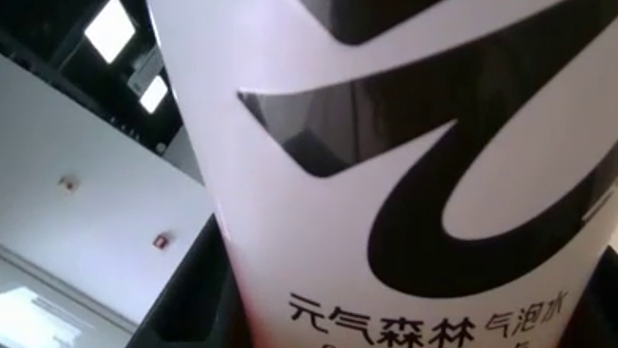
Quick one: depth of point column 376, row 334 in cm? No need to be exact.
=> 7
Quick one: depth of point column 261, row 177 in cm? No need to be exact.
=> 6
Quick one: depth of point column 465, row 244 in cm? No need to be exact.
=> 6
